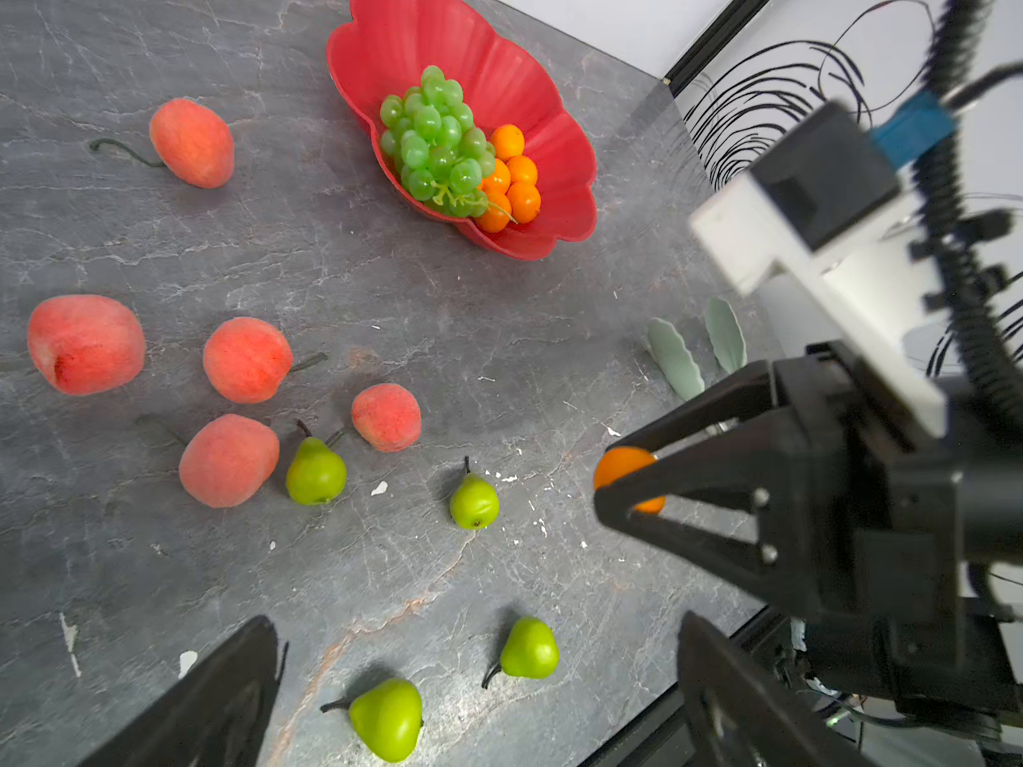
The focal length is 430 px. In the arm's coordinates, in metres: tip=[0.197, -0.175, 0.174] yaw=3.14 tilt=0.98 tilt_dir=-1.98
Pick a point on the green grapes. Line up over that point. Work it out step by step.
Green grapes: pixel (434, 139)
Where the gripper would land: (313, 607)
Error right in the picture ≈ 0.031 m
Error up in the picture ≈ 0.276 m
Picture right, in the arm's axes = (cos(yaw), sin(yaw)) = (cos(3.14), sin(3.14)) = (-1.000, 0.002)
Picture up, in the arm's axes = (-sin(yaw), cos(yaw)) = (-0.002, -1.000)
Move = error right · picture right + error up · picture up = 0.031 · (-1.000, 0.002) + 0.276 · (-0.002, -1.000) = (-0.032, -0.276) m
New position = tip + move = (0.197, -0.175) + (-0.032, -0.276) = (0.165, -0.451) m
Length of the move = √((-0.032)² + (-0.276)²) = 0.278 m
Lined up already (within 0.02 m)? 0.278 ≥ 0.02, so no
